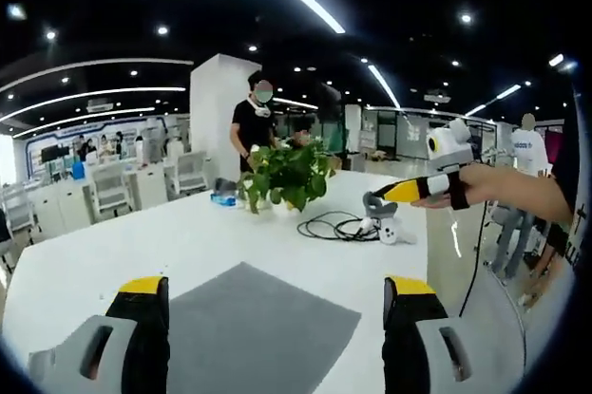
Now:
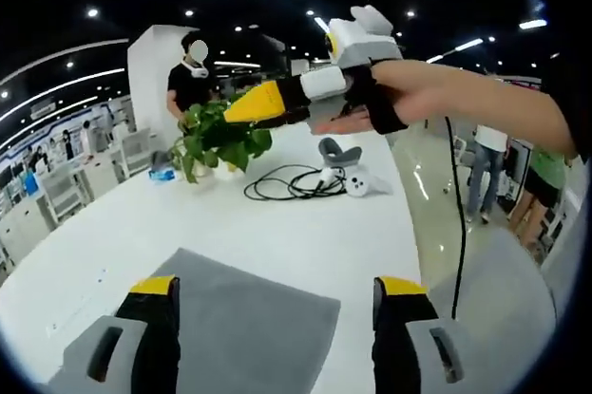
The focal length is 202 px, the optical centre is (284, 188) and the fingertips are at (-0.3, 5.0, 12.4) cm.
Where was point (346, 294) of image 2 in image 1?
[367, 310]
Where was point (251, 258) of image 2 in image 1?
[299, 278]
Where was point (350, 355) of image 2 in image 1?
[362, 357]
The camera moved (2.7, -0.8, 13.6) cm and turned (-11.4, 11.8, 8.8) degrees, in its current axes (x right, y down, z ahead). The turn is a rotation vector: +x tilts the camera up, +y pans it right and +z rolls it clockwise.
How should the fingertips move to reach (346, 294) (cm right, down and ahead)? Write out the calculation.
In image 1: (367, 310)
Lens distortion: too large to triangulate
Depth by eye ≈ 27.1 cm
Right of the camera ≈ 9.5 cm
Down from the camera ≈ 16.5 cm
Offset = (right, down, depth) − fingertips = (9.5, 16.5, 27.1) − (-0.3, 5.0, 12.4) = (9.8, 11.5, 14.7) cm
Between the fingers? no
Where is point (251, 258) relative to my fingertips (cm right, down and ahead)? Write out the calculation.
In image 1: (299, 278)
Lens distortion: too large to triangulate
Depth by eye ≈ 36.0 cm
Right of the camera ≈ -6.3 cm
Down from the camera ≈ 13.3 cm
Offset = (right, down, depth) − fingertips = (-6.3, 13.3, 36.0) − (-0.3, 5.0, 12.4) = (-6.0, 8.3, 23.6) cm
Between the fingers? no
